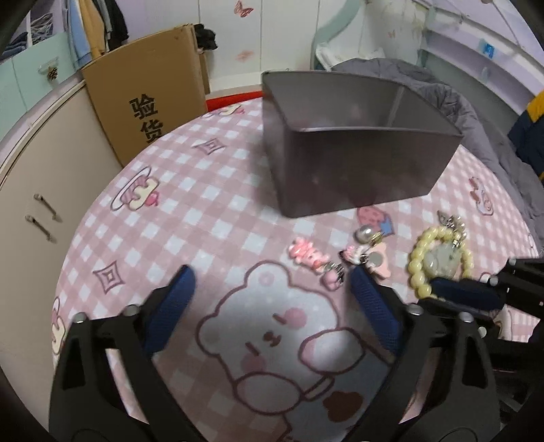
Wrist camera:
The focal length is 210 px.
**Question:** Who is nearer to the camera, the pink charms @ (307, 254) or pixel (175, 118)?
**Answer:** The pink charms @ (307, 254)

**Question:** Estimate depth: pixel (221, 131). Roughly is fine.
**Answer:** 20 centimetres

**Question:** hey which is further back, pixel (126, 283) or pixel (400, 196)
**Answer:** Pixel (400, 196)

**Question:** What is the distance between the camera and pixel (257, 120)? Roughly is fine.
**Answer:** 21 centimetres

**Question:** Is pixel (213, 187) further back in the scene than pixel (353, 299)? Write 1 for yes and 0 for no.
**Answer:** 1

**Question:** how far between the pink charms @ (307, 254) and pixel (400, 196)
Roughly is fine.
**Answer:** 9 centimetres

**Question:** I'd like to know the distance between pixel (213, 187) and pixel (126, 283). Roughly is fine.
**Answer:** 10 centimetres

